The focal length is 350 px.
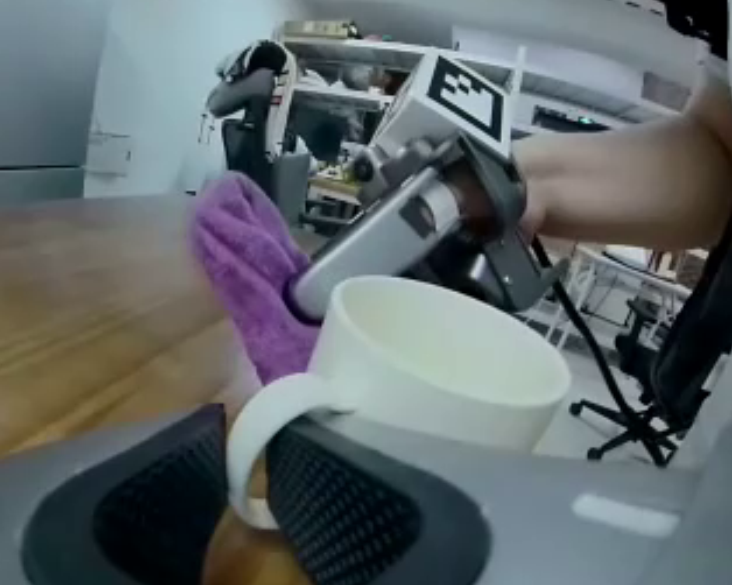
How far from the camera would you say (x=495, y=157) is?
197mm

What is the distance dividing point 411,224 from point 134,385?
0.17m

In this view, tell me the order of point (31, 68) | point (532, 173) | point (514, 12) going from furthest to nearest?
point (514, 12)
point (31, 68)
point (532, 173)

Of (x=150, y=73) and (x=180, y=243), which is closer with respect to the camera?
(x=180, y=243)

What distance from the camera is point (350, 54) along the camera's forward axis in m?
2.85

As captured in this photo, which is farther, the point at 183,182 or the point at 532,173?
the point at 183,182

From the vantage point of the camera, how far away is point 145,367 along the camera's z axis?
183mm

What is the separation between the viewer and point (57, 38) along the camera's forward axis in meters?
0.62

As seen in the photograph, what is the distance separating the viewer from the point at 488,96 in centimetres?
21.3

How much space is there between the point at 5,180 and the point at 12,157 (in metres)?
0.08

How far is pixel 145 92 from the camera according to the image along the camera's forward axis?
144.9 cm

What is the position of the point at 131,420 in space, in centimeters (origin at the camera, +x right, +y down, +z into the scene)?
(-11.1, 7.0, 14.7)

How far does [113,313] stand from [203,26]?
2349 mm

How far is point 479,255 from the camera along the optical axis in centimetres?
21.7

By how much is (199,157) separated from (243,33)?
3.693ft

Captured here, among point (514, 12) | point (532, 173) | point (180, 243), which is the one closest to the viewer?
point (532, 173)

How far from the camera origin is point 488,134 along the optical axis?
19.7 cm

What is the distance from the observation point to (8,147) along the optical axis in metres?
0.62

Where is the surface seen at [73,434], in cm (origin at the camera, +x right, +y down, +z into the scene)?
(-12.7, 7.4, 12.2)

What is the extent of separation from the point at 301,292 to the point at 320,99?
3.49 metres

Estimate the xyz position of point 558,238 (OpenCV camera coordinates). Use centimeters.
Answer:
(14.2, -3.5, 25.9)

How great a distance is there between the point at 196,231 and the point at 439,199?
5.14 inches
